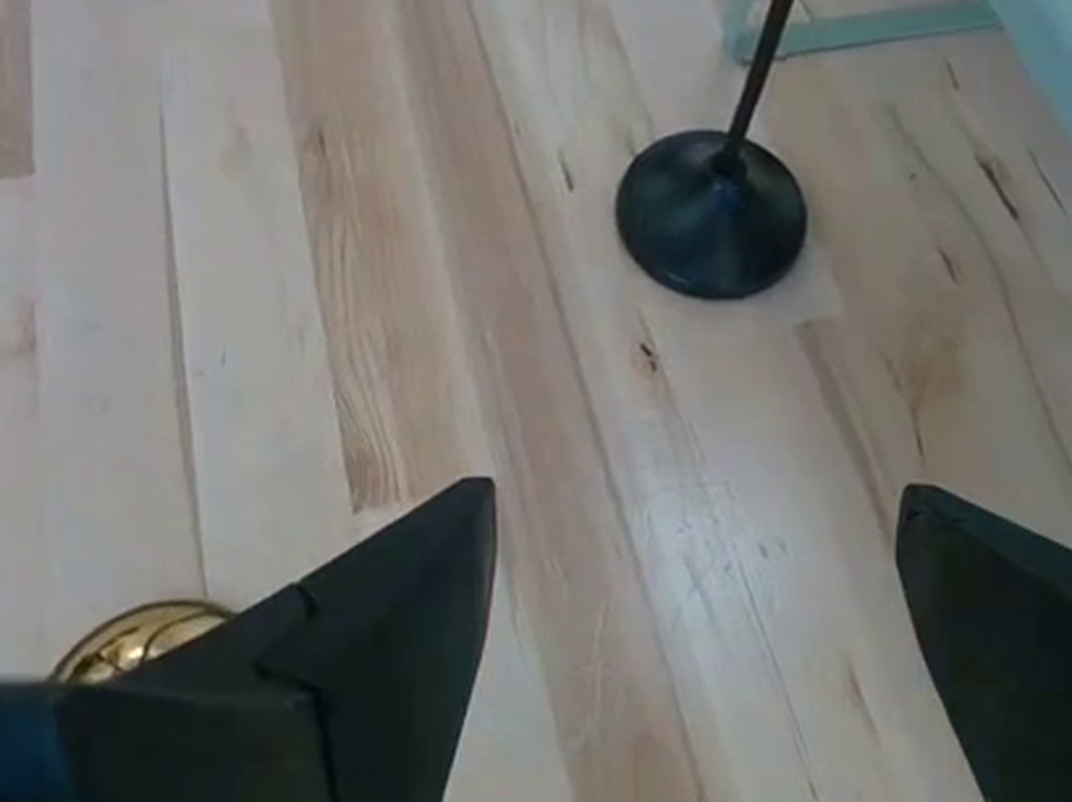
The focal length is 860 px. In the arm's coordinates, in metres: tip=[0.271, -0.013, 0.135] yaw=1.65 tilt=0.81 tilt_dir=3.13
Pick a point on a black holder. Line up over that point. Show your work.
Black holder: pixel (708, 192)
Going straight down, the gripper lands at: (611, 662)
Error right in the picture ~ 0.031 m
Error up in the picture ~ 0.147 m
Picture right, in the arm's axes = (cos(yaw), sin(yaw)) = (cos(1.65), sin(1.65)) = (-0.079, 0.997)
Picture up, in the arm's axes = (-sin(yaw), cos(yaw)) = (-0.997, -0.079)
Move = error right * picture right + error up * picture up = 0.031 * (-0.079, 0.997) + 0.147 * (-0.997, -0.079) = (-0.149, 0.019) m
Goal = tip + move = (0.271, -0.013) + (-0.149, 0.019) = (0.122, 0.006) m
Length of the move = sqrt((-0.149)**2 + 0.019**2) = 0.150 m
Already lined up (within 0.02 m)? 0.150 >= 0.02, so no
